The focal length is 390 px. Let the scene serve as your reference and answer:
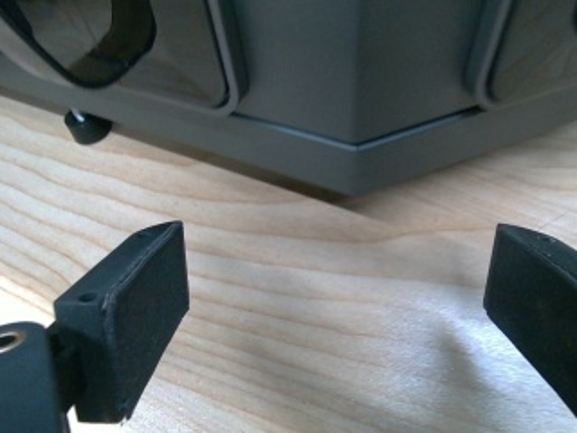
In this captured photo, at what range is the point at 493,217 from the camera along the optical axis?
13.1 centimetres

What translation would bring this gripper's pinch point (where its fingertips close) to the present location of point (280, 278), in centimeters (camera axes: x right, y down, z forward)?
(-1.5, 1.2, 1.6)

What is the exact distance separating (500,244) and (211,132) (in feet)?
0.290

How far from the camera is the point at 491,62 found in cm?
8.5

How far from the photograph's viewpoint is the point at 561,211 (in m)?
0.129

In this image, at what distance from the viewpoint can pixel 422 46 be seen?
0.083 meters

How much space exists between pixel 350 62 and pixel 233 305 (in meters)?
0.081

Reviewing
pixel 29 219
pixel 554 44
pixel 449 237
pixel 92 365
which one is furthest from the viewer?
pixel 29 219

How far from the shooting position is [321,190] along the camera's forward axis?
0.145 metres

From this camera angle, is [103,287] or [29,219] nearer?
[103,287]

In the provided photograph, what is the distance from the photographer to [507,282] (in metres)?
0.085

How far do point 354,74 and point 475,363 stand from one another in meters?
0.084

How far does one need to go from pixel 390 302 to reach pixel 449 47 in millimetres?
72

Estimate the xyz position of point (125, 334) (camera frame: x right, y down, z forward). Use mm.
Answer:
(-29, 21, 69)

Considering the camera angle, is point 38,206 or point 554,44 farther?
point 38,206

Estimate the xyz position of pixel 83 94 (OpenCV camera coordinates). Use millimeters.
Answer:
(-76, -45, 147)

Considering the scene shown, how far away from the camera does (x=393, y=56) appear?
83mm

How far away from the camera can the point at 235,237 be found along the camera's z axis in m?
0.139

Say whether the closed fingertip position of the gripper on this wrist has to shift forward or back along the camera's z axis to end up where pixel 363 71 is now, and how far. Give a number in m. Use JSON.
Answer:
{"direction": "back", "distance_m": 0.029}

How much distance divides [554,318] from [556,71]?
0.206ft

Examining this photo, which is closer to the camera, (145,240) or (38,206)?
(145,240)

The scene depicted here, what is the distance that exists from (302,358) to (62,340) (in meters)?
0.067

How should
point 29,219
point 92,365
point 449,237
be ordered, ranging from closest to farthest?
point 92,365 < point 449,237 < point 29,219

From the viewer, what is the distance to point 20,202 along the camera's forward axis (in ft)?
0.524

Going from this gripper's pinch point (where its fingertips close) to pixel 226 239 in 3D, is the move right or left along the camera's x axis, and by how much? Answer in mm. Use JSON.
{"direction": "left", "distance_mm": 35}

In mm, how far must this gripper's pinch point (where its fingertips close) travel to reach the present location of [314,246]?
22

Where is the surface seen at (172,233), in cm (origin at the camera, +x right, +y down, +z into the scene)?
(-2.6, 0.4, 8.9)
